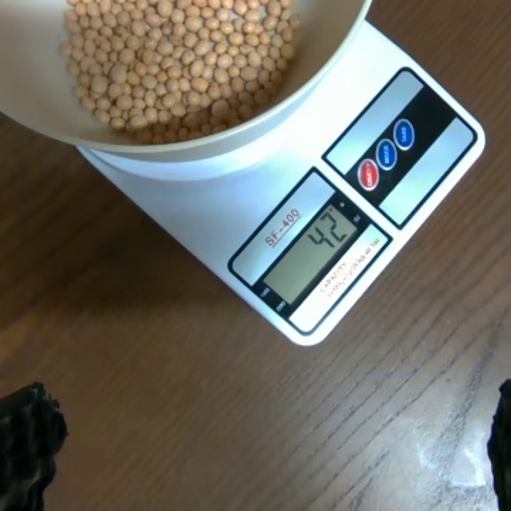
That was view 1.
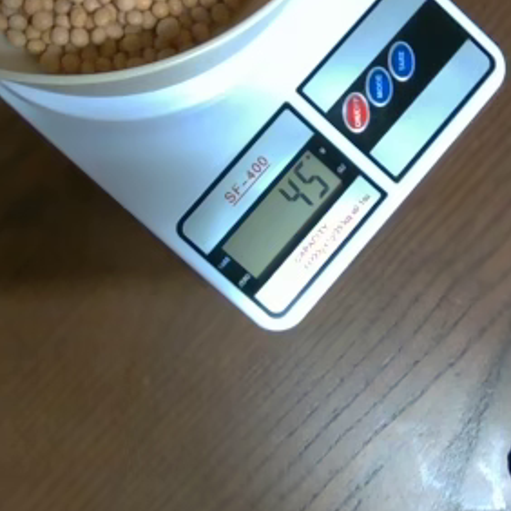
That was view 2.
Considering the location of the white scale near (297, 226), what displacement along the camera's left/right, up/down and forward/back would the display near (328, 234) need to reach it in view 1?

left: 1.6 centimetres / up: 0.4 centimetres / back: 0.1 centimetres

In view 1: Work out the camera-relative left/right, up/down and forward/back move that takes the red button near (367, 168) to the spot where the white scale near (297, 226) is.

left: 3.7 centimetres / down: 3.1 centimetres / back: 0.5 centimetres

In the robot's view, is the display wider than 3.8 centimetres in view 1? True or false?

false

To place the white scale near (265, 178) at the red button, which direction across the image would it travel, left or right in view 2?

right

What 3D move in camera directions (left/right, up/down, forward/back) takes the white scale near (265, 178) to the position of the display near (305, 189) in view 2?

right: 1.6 centimetres / down: 0.4 centimetres / forward: 0.1 centimetres

